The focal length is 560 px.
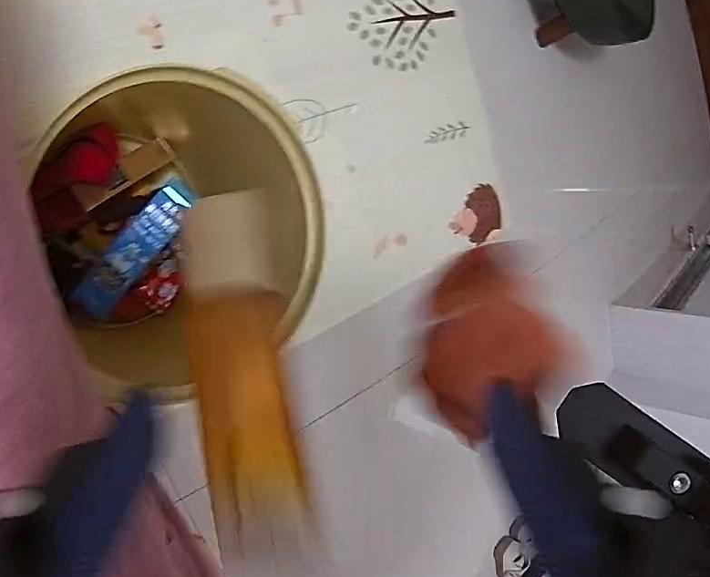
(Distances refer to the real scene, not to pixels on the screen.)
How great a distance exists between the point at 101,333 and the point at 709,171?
2.257 meters

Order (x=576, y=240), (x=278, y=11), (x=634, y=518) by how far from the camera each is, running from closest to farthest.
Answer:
1. (x=634, y=518)
2. (x=278, y=11)
3. (x=576, y=240)

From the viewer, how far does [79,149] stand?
50.8cm

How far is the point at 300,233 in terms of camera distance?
529mm

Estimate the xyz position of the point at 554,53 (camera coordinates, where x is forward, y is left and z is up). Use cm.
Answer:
(119.3, -48.3, 54.9)

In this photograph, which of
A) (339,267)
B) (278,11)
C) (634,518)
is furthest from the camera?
(339,267)

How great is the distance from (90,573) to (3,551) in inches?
0.62

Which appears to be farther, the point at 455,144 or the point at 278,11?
the point at 455,144

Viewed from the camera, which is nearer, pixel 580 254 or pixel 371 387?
pixel 371 387

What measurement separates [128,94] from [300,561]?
2.682ft

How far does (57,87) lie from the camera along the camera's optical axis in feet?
1.915

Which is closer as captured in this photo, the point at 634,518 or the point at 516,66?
the point at 634,518

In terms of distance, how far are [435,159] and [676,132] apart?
1.265m

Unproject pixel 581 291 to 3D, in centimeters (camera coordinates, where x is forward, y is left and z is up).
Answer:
(134.4, -57.3, -1.3)

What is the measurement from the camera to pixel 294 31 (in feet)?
2.541

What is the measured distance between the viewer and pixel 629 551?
0.068 m

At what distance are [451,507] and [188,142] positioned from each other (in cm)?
92.8

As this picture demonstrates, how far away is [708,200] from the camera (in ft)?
6.194

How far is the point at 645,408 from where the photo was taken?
130.9 cm

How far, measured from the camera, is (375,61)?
0.868m

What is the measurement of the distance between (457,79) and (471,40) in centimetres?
11.2

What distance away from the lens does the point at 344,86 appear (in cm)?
84.0

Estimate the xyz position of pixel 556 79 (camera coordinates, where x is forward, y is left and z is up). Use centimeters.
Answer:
(120.4, -48.3, 48.5)
